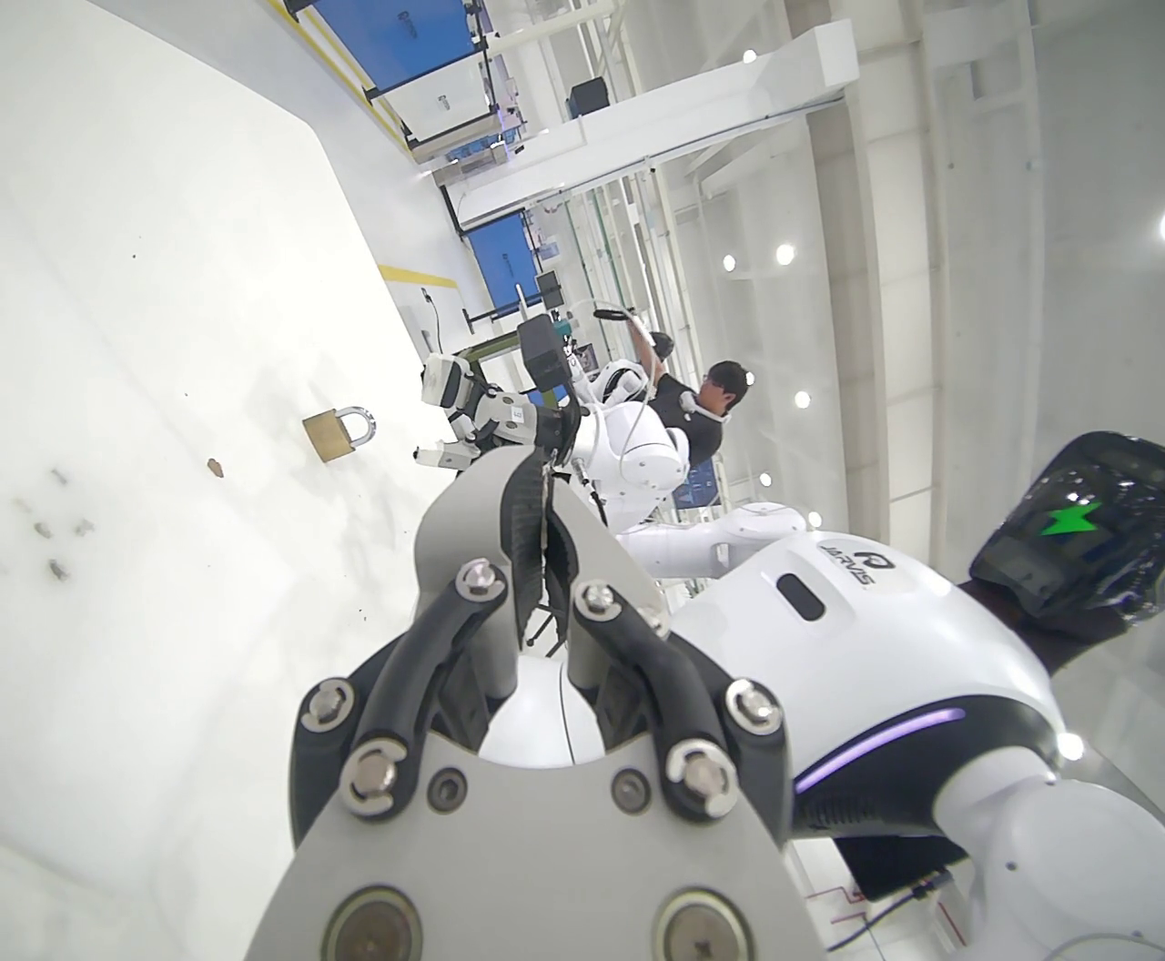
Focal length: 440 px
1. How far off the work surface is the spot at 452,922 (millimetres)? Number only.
211
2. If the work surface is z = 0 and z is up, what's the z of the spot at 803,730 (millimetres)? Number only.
347
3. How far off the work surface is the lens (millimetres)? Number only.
241
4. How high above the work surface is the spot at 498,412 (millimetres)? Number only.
177
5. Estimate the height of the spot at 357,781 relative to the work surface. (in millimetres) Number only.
199
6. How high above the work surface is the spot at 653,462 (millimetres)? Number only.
306
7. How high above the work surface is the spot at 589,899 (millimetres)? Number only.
226
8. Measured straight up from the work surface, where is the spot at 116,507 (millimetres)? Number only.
0
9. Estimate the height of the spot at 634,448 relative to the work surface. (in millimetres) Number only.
292
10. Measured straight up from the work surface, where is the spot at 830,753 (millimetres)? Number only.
361
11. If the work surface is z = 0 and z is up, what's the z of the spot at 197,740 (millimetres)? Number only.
0
